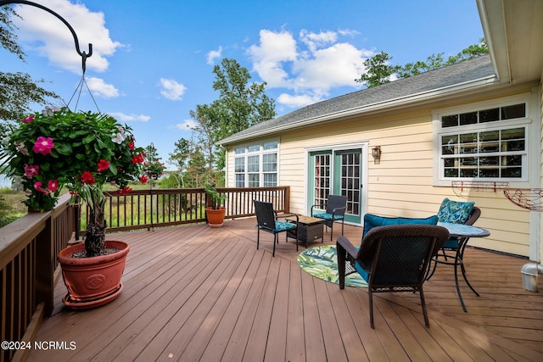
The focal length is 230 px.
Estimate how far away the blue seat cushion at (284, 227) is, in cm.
366.8
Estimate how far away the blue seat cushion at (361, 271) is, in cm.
205.5
